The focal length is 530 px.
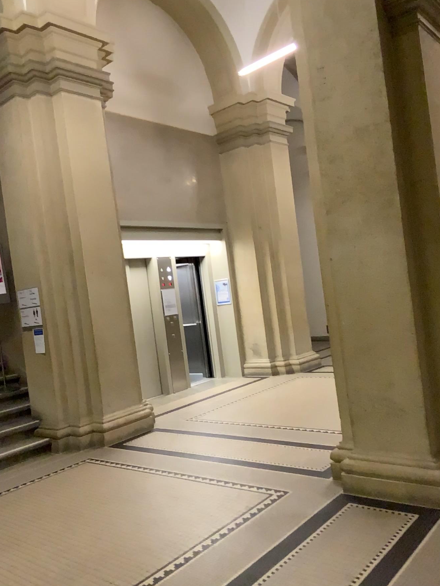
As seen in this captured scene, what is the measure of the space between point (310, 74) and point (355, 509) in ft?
9.65

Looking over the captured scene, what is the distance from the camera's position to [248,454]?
15.2ft

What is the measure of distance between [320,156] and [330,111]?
0.98ft

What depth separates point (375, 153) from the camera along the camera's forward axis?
343 centimetres

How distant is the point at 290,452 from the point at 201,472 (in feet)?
2.67

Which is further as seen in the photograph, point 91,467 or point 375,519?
point 91,467

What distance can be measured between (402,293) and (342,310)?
1.49ft

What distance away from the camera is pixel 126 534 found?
11.0 feet

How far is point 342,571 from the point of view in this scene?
104 inches

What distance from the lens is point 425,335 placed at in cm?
345

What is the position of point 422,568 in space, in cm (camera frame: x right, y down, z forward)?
(99, 135, 259)

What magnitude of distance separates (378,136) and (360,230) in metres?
0.61

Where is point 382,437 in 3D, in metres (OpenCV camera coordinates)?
(1.09, 0.97, 3.55)

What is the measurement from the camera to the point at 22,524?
3713 mm

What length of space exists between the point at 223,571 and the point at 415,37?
11.5 feet

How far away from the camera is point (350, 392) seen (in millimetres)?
3732

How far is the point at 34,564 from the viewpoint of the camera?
10.2 ft

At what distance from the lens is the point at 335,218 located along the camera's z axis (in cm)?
366

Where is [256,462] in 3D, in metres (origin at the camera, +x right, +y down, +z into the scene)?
(0.30, 1.42, 4.43)

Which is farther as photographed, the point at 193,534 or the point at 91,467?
the point at 91,467
